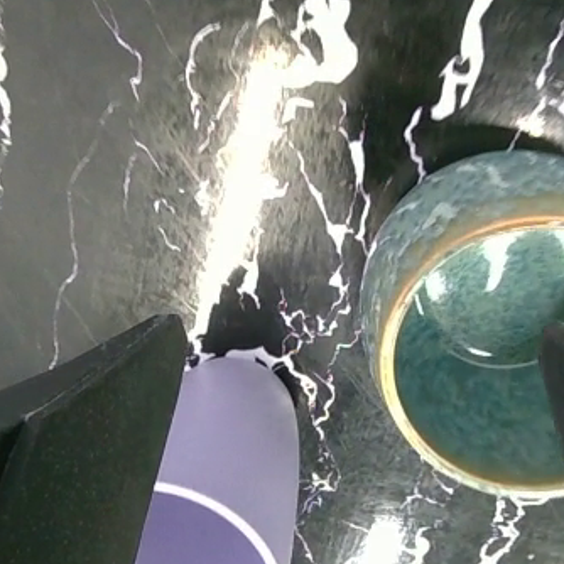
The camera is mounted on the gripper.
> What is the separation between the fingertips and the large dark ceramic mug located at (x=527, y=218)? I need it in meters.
That's about 0.060 meters.
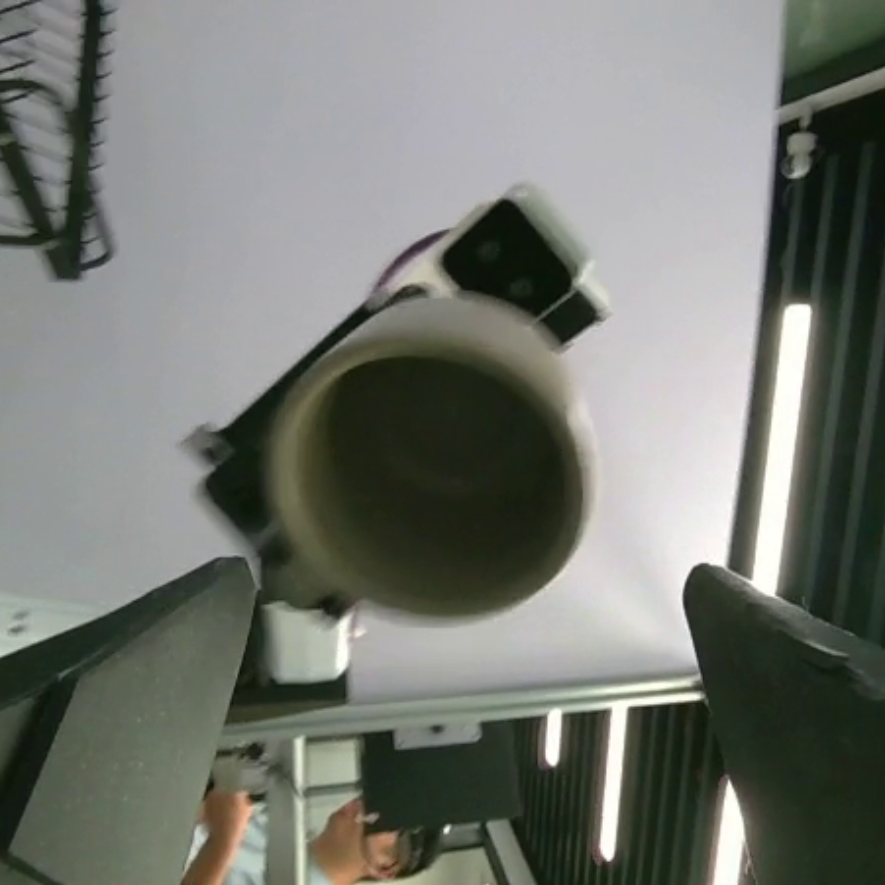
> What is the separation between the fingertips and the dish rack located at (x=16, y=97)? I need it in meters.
That's about 0.411 meters.
